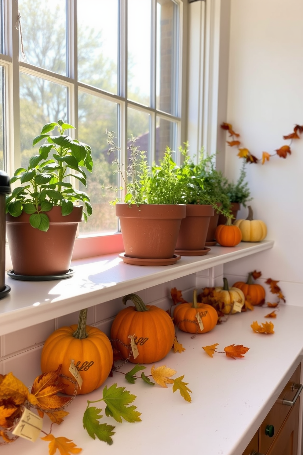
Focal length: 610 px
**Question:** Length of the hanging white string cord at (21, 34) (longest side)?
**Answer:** approximately 0.11 meters

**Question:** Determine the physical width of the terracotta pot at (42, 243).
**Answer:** approximately 0.16 meters

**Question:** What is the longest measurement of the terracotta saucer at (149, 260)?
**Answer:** approximately 0.14 meters

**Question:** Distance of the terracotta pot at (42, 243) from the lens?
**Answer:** approximately 1.23 meters

